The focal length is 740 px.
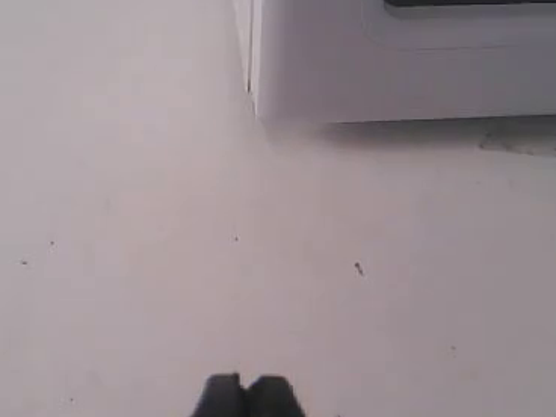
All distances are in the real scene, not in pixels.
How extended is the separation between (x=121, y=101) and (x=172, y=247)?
4.65 inches

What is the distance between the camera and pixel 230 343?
0.925 feet

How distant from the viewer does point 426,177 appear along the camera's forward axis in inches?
14.66

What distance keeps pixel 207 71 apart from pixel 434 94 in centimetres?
13.6

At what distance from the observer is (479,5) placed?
35.0 centimetres

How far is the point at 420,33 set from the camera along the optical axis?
34.2 cm

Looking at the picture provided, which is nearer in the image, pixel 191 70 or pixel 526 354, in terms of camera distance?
pixel 526 354

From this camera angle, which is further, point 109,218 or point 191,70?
point 191,70

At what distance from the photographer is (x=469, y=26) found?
1.132 ft

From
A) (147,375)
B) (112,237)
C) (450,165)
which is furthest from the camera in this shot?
(450,165)

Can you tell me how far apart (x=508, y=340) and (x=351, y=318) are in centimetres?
6.1

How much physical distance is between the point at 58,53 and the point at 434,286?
261mm

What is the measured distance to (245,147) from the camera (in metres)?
0.379

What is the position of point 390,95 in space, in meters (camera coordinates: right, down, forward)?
(0.054, -0.054, 0.362)

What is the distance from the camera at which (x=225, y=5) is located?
0.497 meters

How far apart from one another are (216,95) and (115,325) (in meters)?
0.171

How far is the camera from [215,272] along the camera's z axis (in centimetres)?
31.0

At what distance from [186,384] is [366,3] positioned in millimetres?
179

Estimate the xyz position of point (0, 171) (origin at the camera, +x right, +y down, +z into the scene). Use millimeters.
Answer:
(-132, -18, 349)

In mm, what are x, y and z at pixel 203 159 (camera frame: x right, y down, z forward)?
(-37, -24, 369)

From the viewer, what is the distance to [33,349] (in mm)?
272

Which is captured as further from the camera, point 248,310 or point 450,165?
point 450,165

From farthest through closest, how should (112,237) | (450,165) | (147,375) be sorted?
(450,165) → (112,237) → (147,375)
